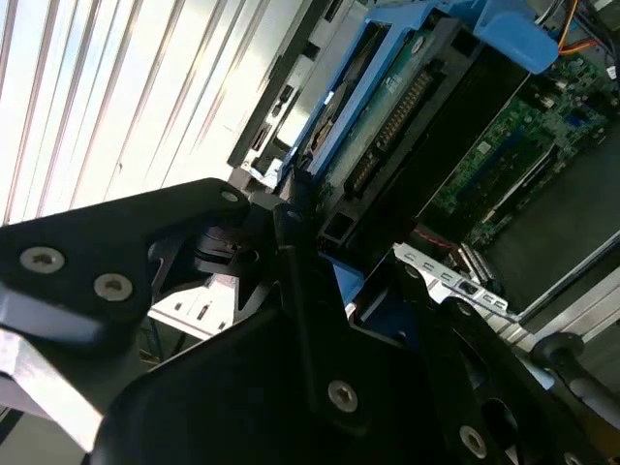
The real-world distance between pixel x=152, y=85 and pixel x=308, y=313 is approximately 18.2 in.
The camera's distance to pixel x=540, y=308 comes out to 15.3 in.
The real-world distance between pixel x=182, y=119 and pixel x=180, y=141 is approximately 1.2 in.
The 3D distance between pixel x=87, y=407 and pixel x=302, y=398 comes to 1.4 in.
The camera's distance to pixel x=182, y=119 comes out to 18.8 in.
